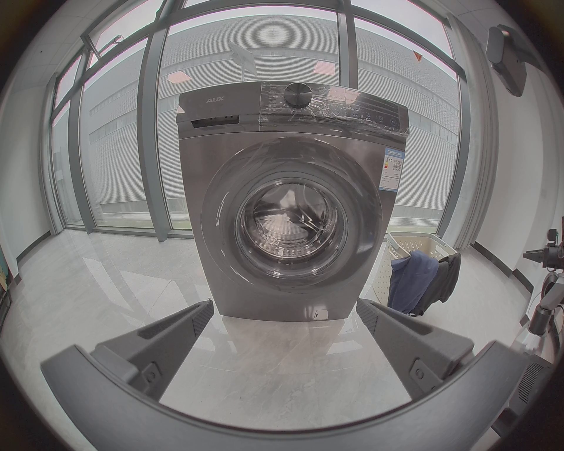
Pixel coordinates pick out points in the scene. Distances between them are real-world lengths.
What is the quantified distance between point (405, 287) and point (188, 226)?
5.196 ft

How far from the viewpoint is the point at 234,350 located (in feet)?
1.593

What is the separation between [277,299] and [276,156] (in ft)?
1.586

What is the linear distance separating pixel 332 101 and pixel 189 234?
136.9 cm

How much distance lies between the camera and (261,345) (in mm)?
519

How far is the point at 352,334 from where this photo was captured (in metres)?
0.549

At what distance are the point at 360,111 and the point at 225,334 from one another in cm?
87.7

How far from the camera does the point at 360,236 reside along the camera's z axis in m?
0.379

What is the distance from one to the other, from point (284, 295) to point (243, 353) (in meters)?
0.307

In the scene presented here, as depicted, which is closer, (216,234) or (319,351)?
(216,234)

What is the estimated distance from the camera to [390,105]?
0.857 feet

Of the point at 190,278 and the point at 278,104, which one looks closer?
the point at 278,104

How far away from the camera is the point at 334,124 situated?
28.9 cm

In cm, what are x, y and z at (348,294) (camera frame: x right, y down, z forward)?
(25.7, 26.7, 53.0)

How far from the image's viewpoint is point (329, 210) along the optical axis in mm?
387

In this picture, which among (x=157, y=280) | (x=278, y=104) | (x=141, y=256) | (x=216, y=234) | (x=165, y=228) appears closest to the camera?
(x=278, y=104)

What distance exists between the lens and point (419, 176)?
43.18 inches

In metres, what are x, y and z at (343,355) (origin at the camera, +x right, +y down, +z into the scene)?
(0.247, 0.518, 0.470)

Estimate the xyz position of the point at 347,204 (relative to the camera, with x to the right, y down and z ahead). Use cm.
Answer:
(15.9, -5.0, 35.1)

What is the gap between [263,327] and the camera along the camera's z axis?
593mm

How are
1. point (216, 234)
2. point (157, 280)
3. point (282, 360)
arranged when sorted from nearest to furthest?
point (216, 234) → point (282, 360) → point (157, 280)

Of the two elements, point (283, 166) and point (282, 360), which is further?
point (282, 360)

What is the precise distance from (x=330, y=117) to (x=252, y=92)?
0.178 m
